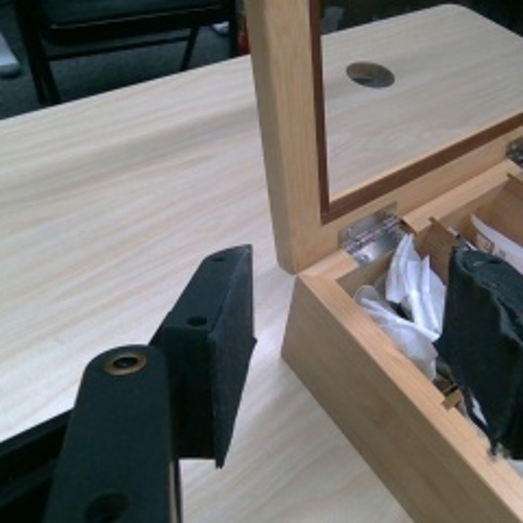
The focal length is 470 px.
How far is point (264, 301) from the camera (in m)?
0.284
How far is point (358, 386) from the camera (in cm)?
20.5
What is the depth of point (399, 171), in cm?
23.4
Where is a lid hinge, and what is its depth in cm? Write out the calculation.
Pixel: (371, 238)
Edges: (363, 218), (381, 253)
Size in the image = √((381 − 363)² + (253 − 218)²) = 39 px
True size ≈ 1.9 cm
Depth = focal length × true size ÷ size in the image = 470 × 1.9 ÷ 39 = 22.9 cm
